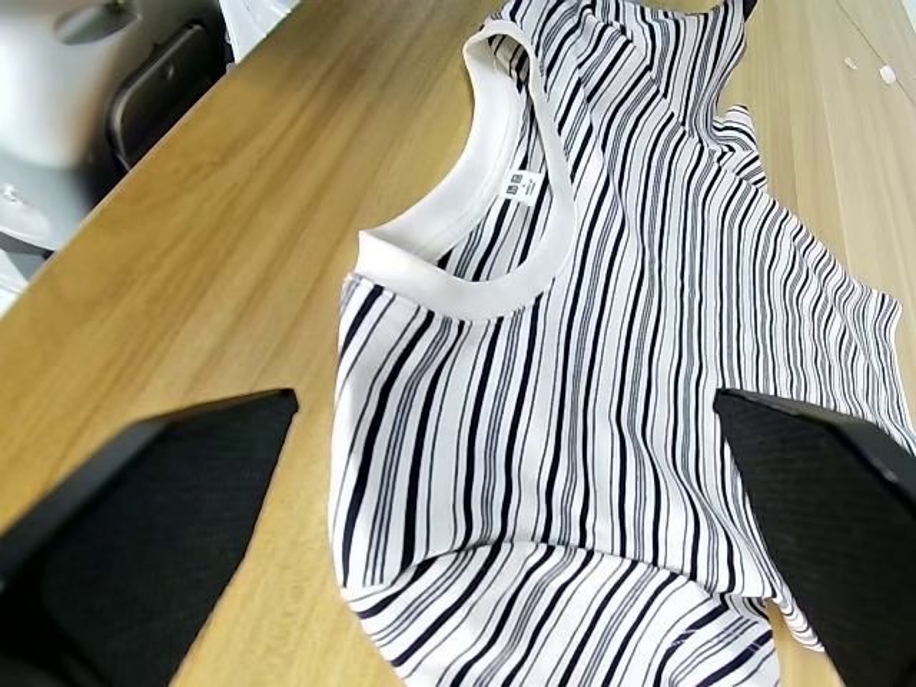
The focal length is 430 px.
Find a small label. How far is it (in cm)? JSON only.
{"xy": [523, 185], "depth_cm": 24.0}
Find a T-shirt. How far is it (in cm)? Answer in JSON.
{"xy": [538, 511], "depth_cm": 18.5}
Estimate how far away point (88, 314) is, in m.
0.137
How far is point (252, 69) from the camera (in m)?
0.196
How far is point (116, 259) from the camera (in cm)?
14.6
